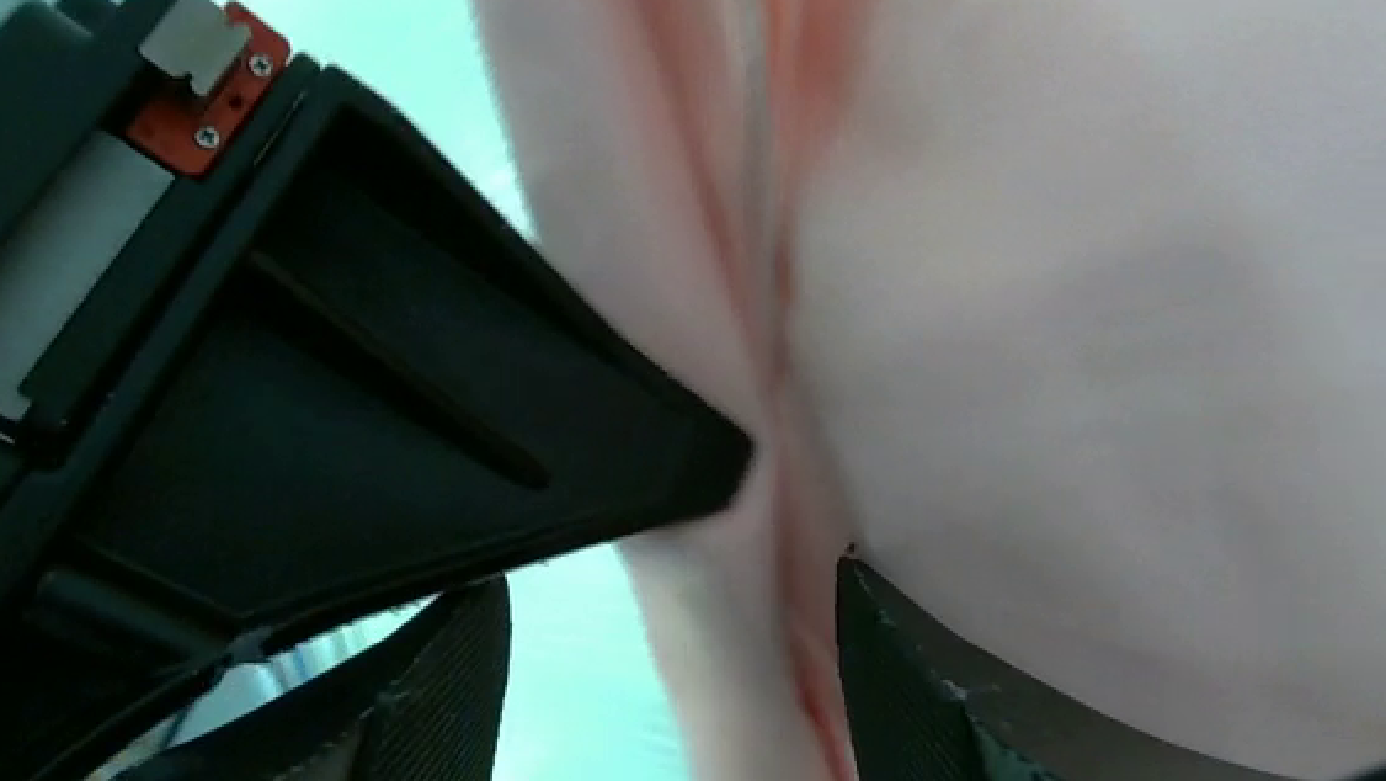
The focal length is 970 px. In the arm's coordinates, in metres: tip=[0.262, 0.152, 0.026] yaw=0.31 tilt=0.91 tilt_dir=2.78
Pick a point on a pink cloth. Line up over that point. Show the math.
Pink cloth: pixel (1035, 186)
Going straight down, the gripper lands at: (717, 560)
Offset right in the picture: about 0.042 m
Offset up in the picture: about 0.061 m
Picture right, in the arm's axes = (cos(yaw), sin(yaw)) = (cos(0.31), sin(0.31)) = (0.952, 0.305)
Picture up, in the arm's axes = (-sin(yaw), cos(yaw)) = (-0.305, 0.952)
Move = offset right * picture right + offset up * picture up = 0.042 * (0.952, 0.305) + 0.061 * (-0.305, 0.952) = (0.021, 0.071) m
New position = tip + move = (0.262, 0.152) + (0.021, 0.071) = (0.283, 0.223) m
Distance to move = sqrt(0.021^2 + 0.071^2) = 0.074 m
Lined up before the move (within 0.02 m)? 0.074 >= 0.02, so no
